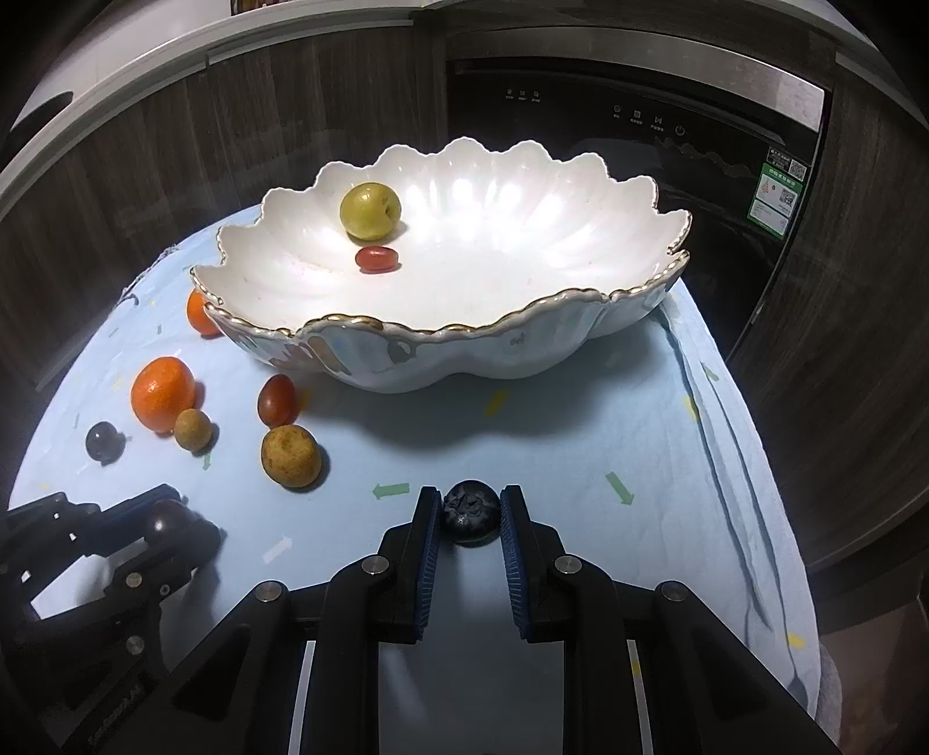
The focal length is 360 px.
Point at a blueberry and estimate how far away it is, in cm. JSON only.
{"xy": [469, 520], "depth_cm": 11.6}
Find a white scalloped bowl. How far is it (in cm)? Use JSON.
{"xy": [527, 255], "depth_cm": 23.4}
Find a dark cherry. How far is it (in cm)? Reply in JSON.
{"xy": [175, 512], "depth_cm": 10.5}
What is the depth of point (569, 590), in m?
0.07
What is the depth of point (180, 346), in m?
0.20
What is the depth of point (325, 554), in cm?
11.9
